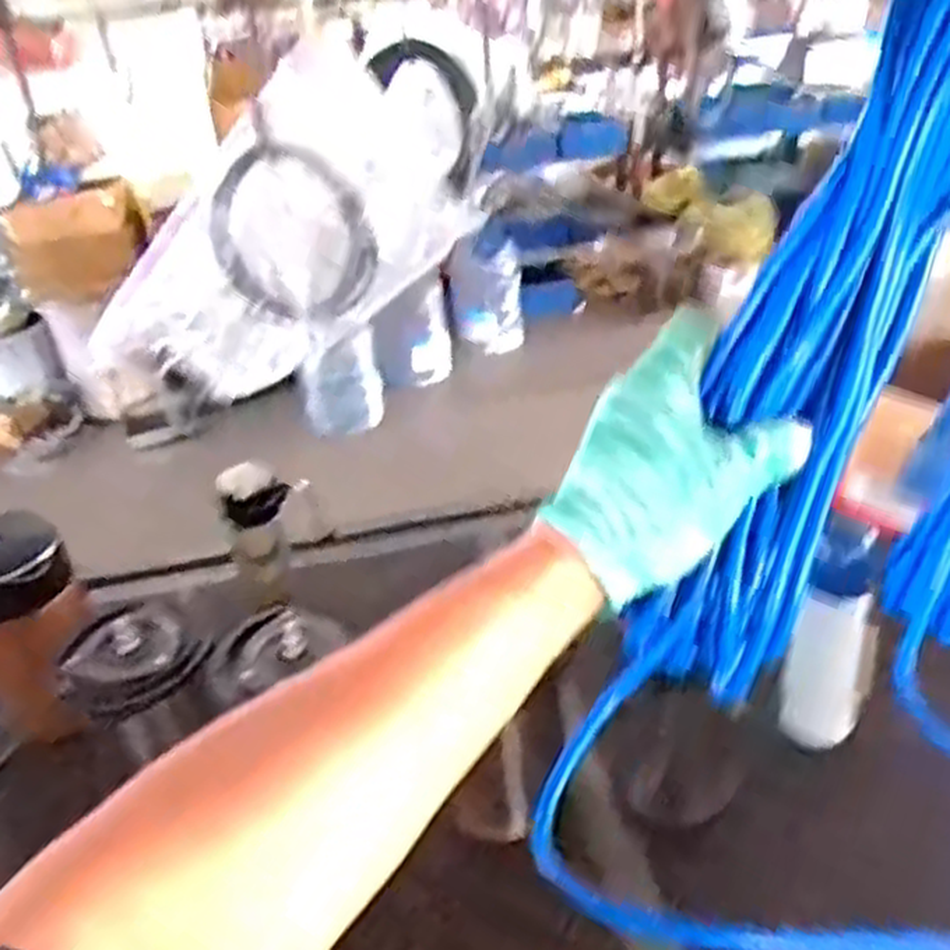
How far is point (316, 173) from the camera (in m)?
0.466
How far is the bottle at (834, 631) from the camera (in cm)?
89.5
